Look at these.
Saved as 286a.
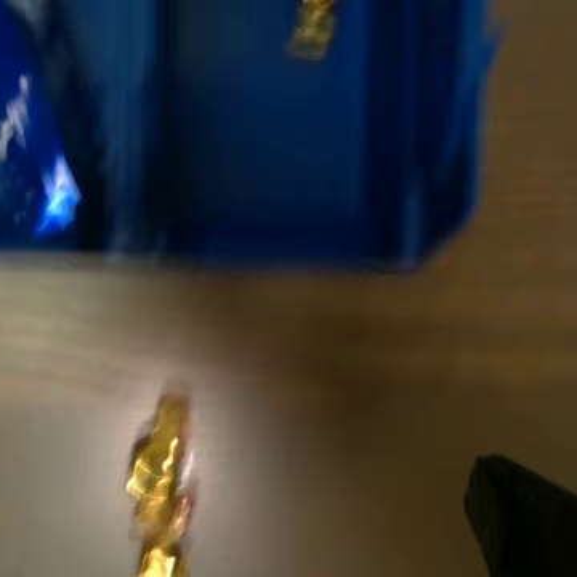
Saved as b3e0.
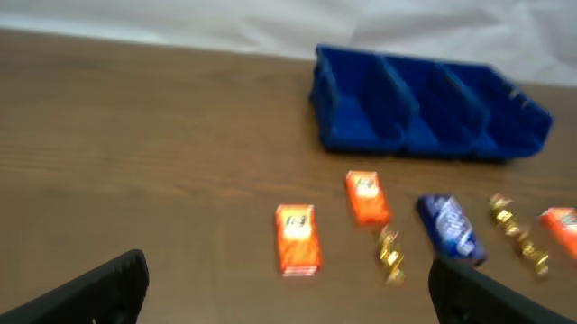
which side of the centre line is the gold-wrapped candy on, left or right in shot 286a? left
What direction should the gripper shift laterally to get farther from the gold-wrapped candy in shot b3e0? left
